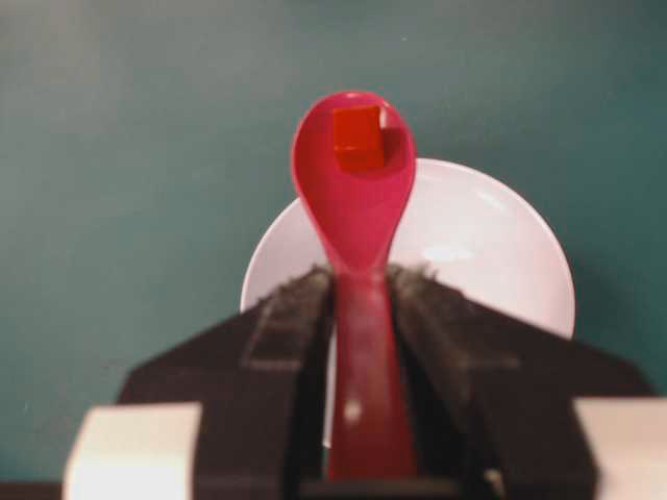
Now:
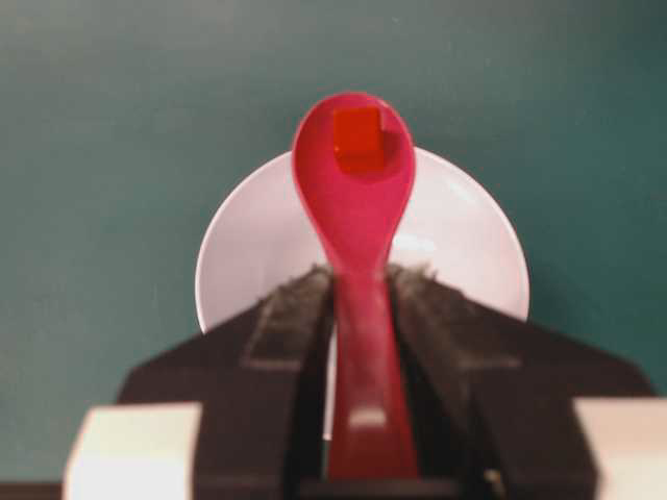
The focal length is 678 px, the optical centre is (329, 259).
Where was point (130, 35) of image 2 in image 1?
[156, 106]
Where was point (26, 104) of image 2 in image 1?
[71, 187]
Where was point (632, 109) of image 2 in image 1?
[656, 81]
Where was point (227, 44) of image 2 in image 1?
[246, 95]
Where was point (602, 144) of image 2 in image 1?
[631, 121]
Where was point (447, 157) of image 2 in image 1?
[474, 163]
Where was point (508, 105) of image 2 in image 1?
[527, 101]
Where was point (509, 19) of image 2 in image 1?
[515, 17]
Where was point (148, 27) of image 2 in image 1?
[171, 95]
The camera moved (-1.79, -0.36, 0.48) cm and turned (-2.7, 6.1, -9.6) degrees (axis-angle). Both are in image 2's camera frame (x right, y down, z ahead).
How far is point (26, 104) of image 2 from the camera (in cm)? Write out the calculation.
Match in image 1: (71, 187)
Lens distortion: small
With the camera's turn undone = (71, 187) rotated by (2.7, -6.1, 9.6) degrees = (2, 100)
Parallax in x = 2 − 26 = -24 px
Pixels from centre = 2 − 329 = -327 px
Depth = (focal length × move right − pixels from centre × move ahead) ÷ parallax = (678 × (-1.79) − (-327) × 0.48) ÷ (-24) = (-1213.62 − (-156.96)) ÷ (-24) = -1056.66 ÷ (-24) = 44.0 cm
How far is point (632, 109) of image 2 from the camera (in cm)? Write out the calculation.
Match in image 1: (656, 81)
Lens distortion: small
With the camera's turn undone = (656, 81) rotated by (2.7, -6.1, 9.6) degrees = (601, 105)
Parallax in x = 601 − 632 = -31 px
Pixels from centre = 601 − 329 = 272 px
Depth = (focal length × move right − pixels from centre × move ahead) ÷ parallax = (678 × (-1.79) − 272 × 0.48) ÷ (-31) = (-1213.62 − 130.56) ÷ (-31) = -1344.18 ÷ (-31) = 43.4 cm
